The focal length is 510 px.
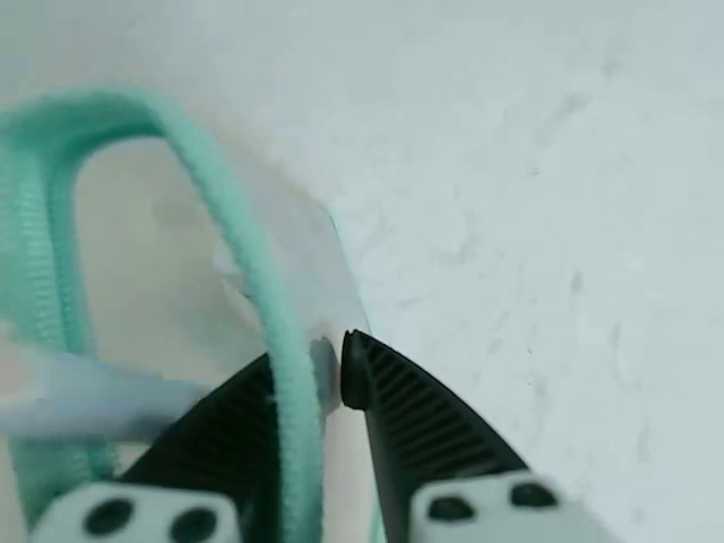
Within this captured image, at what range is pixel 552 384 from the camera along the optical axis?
28.1 centimetres

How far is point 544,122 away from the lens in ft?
0.931

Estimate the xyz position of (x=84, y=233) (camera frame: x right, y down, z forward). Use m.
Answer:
(-0.150, -0.017, 0.285)

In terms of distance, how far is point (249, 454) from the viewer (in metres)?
0.091

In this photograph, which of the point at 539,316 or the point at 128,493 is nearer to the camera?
the point at 128,493

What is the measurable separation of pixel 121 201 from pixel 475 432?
0.251 meters

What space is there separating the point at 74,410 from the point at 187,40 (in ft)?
0.814

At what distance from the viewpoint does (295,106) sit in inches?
11.32

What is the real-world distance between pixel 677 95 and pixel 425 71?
13.9 cm

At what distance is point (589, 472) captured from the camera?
0.280 meters

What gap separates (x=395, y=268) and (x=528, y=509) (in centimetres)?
21.1

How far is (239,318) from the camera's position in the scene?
0.864 ft

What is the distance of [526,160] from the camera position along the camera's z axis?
0.283 m

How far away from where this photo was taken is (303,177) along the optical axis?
0.940 feet

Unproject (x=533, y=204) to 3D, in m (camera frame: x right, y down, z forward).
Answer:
(0.098, -0.033, 0.283)

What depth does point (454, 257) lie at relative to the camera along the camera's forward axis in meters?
0.283

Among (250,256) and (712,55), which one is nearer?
(250,256)

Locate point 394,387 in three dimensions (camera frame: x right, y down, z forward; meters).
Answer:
(0.009, 0.028, 0.114)

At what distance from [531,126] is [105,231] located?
242mm

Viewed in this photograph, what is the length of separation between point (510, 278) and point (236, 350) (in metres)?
0.151

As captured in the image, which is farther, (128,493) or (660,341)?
(660,341)
